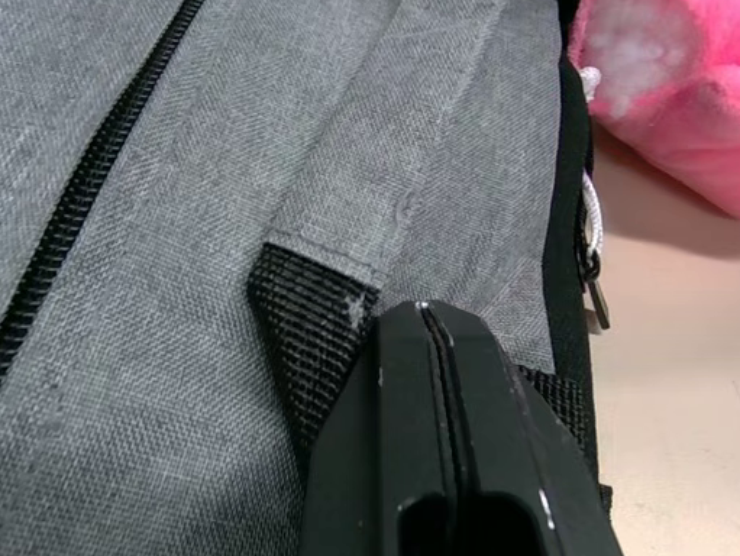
Could you figure out which of point column 374, row 128 and point column 579, row 207 is farther away? -> point column 579, row 207
is point column 136, row 458 nearer to camera compared to point column 708, row 106
(Y/N) -> Y
Which lies at the greater depth: point column 96, row 162 or point column 501, row 241? -> point column 501, row 241
So how far away from us is point column 34, row 123 in this picture in m? Digits only. -> 0.089
Judging from the image, how far is point column 579, row 207 from point column 501, row 241 in m? Digits only. -> 0.030
